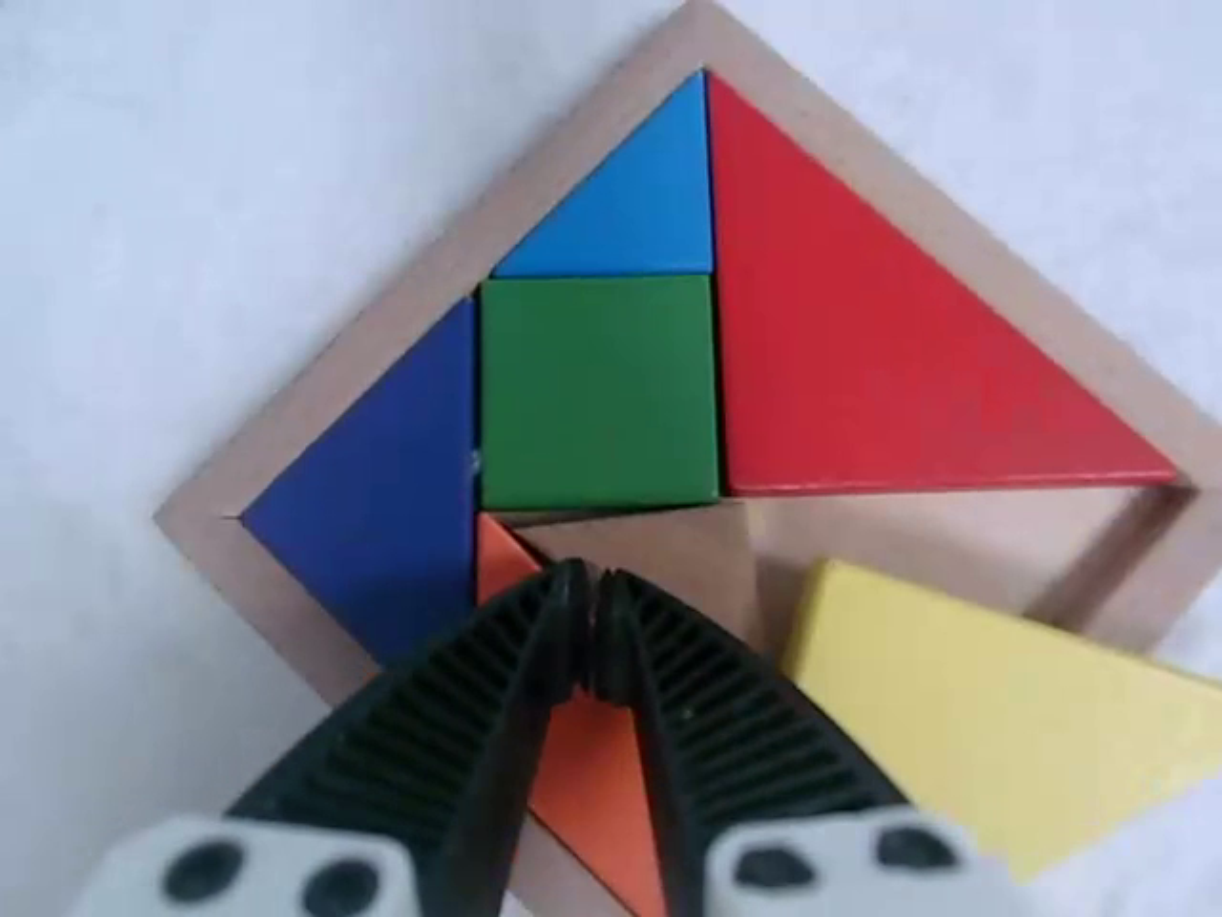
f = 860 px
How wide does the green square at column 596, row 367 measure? Around 3.5 cm.
